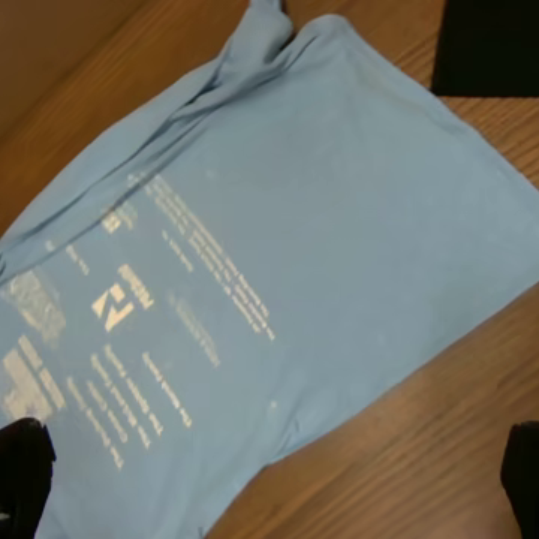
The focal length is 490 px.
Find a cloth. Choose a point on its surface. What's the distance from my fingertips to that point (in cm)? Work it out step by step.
Where the fingertips would meet: pixel (276, 445), depth: about 9.5 cm
Cloth: pixel (289, 229), depth: about 47.2 cm
Ahead = object depth - fingertip depth = 47.2 - 9.5 = 37.7 cm
Right of the fingertips: about 1.2 cm
Down from the fingertips: about -7.1 cm
Distance = sqrt(ahead^2 + right^2 + down^2) = sqrt(37.7^2 + 1.2^2 + (-7.1)^2) = 38.4 cm
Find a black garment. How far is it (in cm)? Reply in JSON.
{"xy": [523, 47], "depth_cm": 41.7}
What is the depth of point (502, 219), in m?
0.410
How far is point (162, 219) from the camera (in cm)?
52.0
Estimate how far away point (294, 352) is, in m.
0.456
